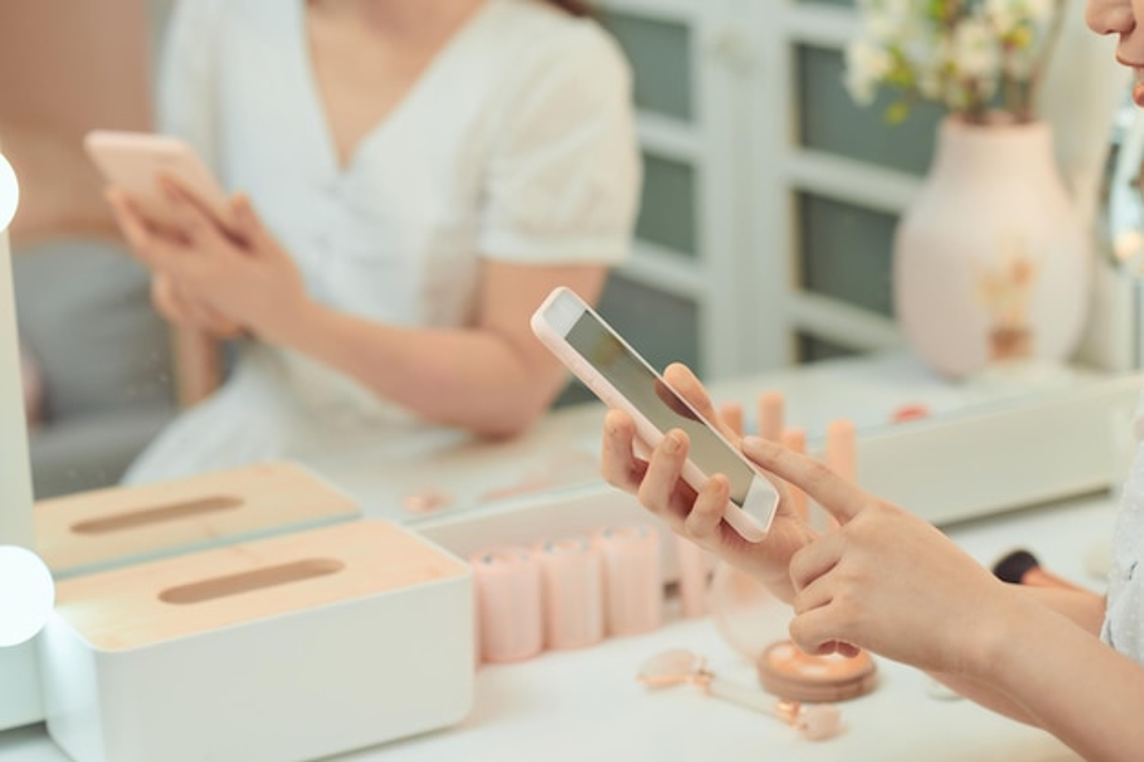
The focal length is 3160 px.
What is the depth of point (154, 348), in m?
1.651
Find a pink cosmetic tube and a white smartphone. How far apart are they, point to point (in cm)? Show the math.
Pink cosmetic tube: pixel (508, 603), depth ~ 167.2 cm
White smartphone: pixel (653, 406), depth ~ 143.4 cm
Gap across the image ~ 12.7 cm
Depth gap = 167.2 - 143.4 = 23.8 cm
Total distance = sqrt(gap across the image**2 + depth gap**2) = sqrt(12.7**2 + 23.8**2) = 27.0 cm
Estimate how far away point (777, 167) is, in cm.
182.4
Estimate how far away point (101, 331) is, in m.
1.639
